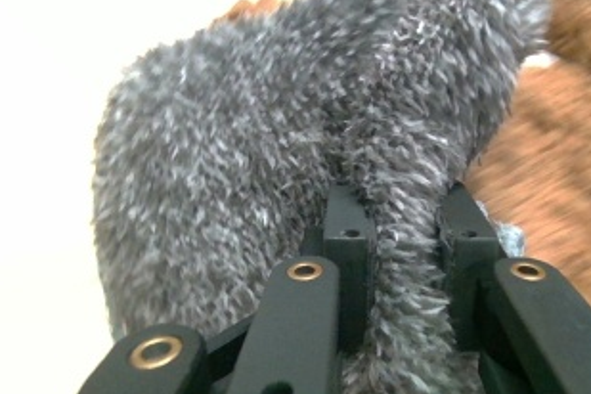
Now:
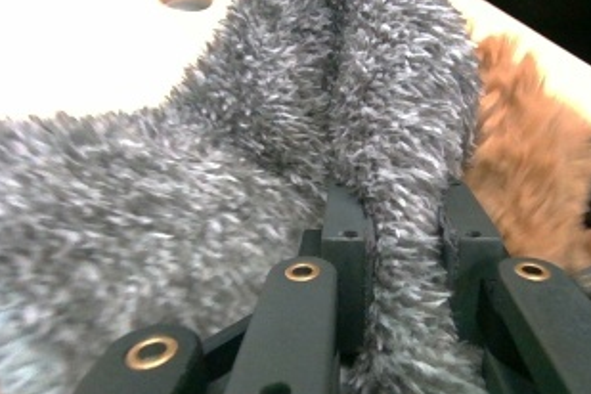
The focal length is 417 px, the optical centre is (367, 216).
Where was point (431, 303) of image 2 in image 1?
moved
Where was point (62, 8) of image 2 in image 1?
out of view
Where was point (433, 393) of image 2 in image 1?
moved
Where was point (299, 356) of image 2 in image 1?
on the gripper
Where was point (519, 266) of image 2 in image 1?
on the gripper
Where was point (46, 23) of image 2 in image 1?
out of view
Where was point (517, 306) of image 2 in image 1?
on the gripper
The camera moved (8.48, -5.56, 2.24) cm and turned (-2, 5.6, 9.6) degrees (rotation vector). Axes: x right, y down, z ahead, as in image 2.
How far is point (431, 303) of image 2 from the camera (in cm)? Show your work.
In image 1: it moved, so can't triangulate
Depth ≈ 8.4 cm
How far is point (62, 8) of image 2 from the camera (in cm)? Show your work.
In image 1: out of view, so can't triangulate
Depth ≈ 31.7 cm
